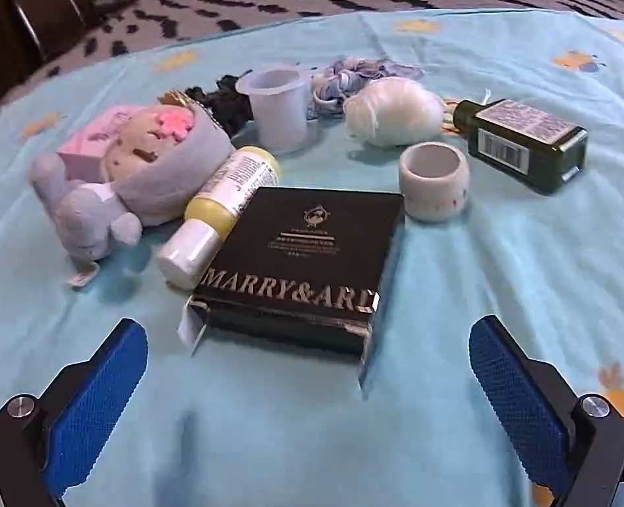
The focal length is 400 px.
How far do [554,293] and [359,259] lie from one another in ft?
0.263

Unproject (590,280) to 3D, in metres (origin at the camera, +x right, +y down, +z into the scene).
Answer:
(0.114, 0.014, 0.137)

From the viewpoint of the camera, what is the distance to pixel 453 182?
17.0 cm

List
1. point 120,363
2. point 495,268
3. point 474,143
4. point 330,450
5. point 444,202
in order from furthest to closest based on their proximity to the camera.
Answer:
1. point 474,143
2. point 444,202
3. point 495,268
4. point 330,450
5. point 120,363

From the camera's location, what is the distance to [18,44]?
1.049 metres

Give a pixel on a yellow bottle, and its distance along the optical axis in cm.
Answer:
(227, 201), 18.3 cm

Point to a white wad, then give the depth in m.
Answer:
[394, 111], 0.203 m

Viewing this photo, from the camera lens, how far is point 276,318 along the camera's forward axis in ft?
0.447

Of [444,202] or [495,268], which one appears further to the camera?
[444,202]

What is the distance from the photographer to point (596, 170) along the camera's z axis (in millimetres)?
180

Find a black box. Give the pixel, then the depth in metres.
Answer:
[306,252], 0.155 metres

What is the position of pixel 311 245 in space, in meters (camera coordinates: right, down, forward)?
(0.000, -0.003, 0.158)

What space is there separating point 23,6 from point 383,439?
165.7cm

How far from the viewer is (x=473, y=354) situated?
0.367 ft

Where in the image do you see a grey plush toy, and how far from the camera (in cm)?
(148, 173), 18.7 cm

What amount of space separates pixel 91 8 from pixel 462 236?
6.196ft

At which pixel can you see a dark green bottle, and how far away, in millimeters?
(522, 142), 177 millimeters

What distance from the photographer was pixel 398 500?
0.106 meters

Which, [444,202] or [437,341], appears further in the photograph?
[444,202]

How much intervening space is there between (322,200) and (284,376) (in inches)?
3.07

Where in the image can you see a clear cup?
[276,102]

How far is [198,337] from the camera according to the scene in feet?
0.519

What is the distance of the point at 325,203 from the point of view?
174 mm
